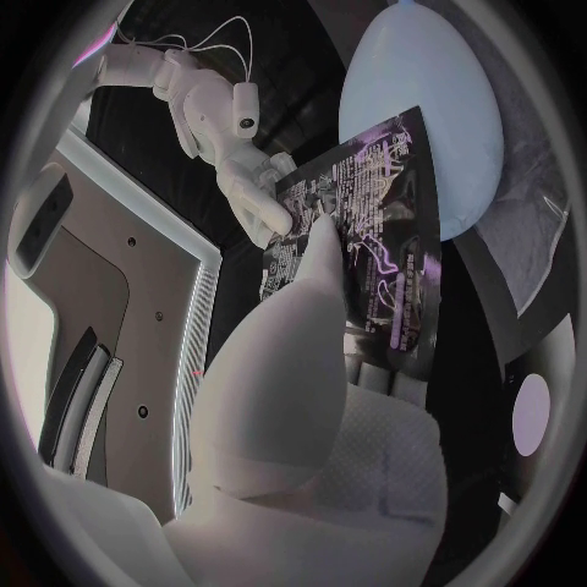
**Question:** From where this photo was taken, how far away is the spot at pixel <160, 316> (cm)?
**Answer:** About 100.5 centimeters.

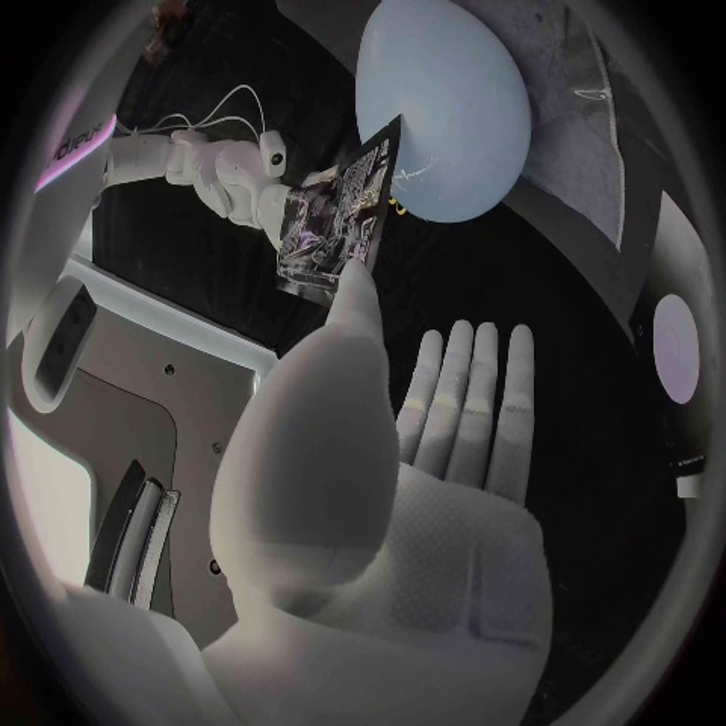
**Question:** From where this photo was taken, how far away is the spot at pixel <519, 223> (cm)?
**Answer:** About 27.0 centimeters.

